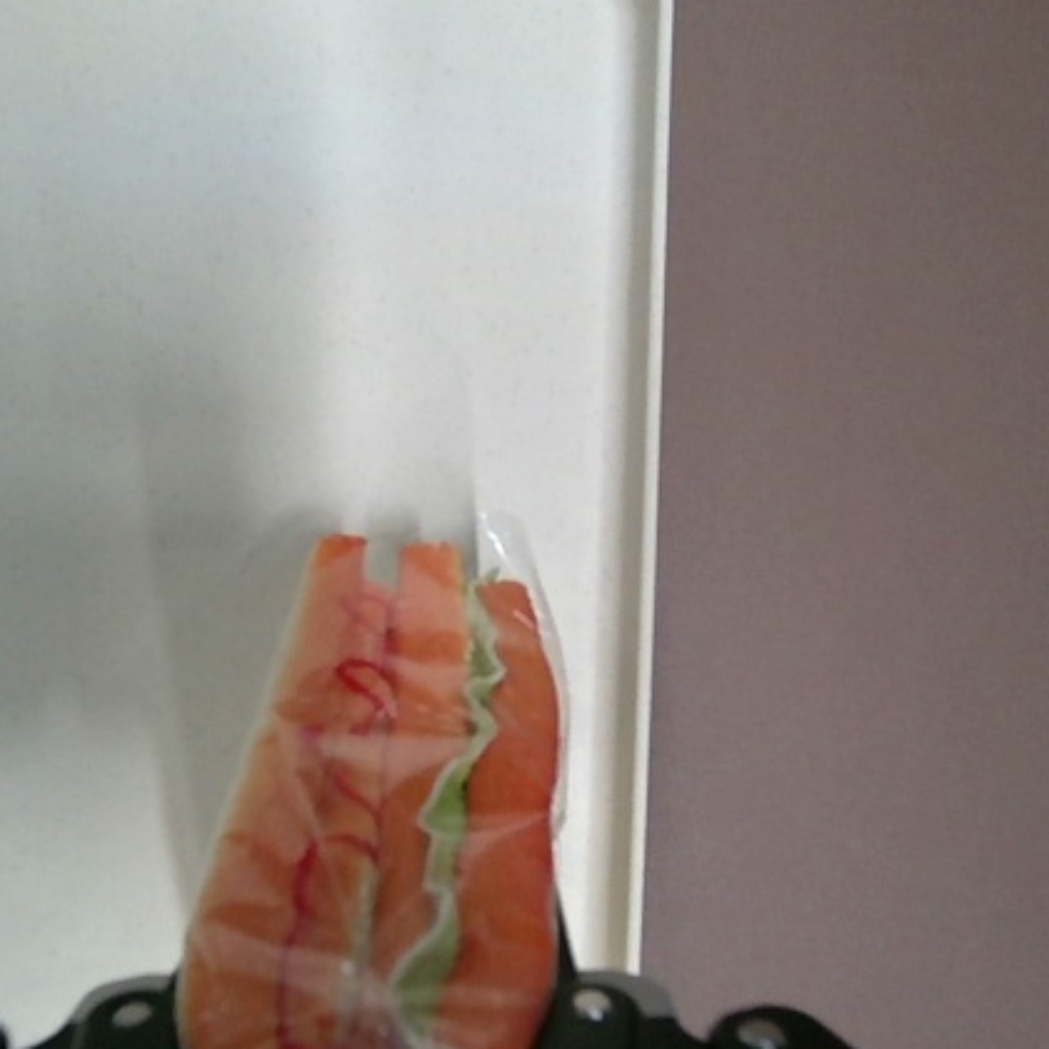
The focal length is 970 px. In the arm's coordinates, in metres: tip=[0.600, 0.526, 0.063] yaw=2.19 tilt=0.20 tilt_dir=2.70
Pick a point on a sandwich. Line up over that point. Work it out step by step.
Sandwich: at (385, 825)
Spot straight below the gripper: (397, 918)
Gap right in the image: about -0.004 m
Gap up in the image: about 0.022 m
Image right, in the arm's axes = (cos(yaw), sin(yaw)) = (cos(2.19), sin(2.19)) = (-0.580, 0.814)
Image up, in the arm's axes = (-sin(yaw), cos(yaw)) = (-0.814, -0.580)
Move = gap right * image right + gap up * image up = -0.004 * (-0.580, 0.814) + 0.022 * (-0.814, -0.580) = (-0.016, -0.016) m
Goal = tip + move = (0.600, 0.526) + (-0.016, -0.016) = (0.584, 0.510) m
Length of the move = sqrt((-0.016)^2 + (-0.016)^2) = 0.023 m
Lined up before the move (within 0.02 m)? 0.023 >= 0.02, so no
